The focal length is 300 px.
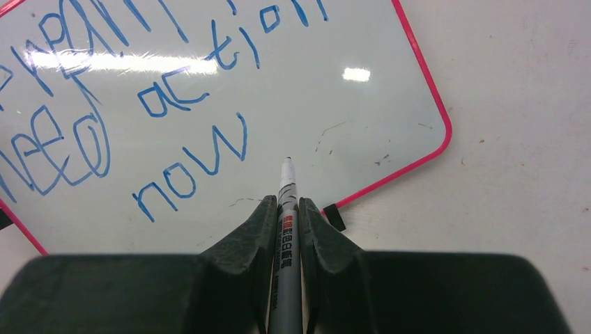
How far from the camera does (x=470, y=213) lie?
0.976ft

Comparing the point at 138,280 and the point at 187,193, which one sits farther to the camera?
the point at 187,193

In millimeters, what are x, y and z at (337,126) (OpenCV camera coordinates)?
(40, -37, 276)

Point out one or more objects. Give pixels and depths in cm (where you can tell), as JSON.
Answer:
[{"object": "black clip", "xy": [334, 216]}, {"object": "grey marker", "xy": [286, 229], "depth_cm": 11.7}]

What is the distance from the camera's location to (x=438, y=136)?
0.946ft

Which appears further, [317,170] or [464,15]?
[464,15]

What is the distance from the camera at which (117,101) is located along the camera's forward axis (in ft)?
0.905

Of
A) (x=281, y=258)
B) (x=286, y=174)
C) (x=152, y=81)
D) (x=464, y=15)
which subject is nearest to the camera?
(x=281, y=258)

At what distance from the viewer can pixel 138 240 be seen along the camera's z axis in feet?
1.016

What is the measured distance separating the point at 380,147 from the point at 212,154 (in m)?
0.157

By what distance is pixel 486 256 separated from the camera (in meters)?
0.033

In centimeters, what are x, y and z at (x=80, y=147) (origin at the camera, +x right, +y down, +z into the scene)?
(-20.4, -1.8, 28.7)

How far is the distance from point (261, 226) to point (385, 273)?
73mm

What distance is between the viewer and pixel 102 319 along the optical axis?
0.094 feet

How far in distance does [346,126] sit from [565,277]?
240 mm

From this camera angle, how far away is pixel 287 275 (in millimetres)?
96

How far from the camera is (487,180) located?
300 millimetres

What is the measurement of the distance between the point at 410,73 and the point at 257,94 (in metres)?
0.137
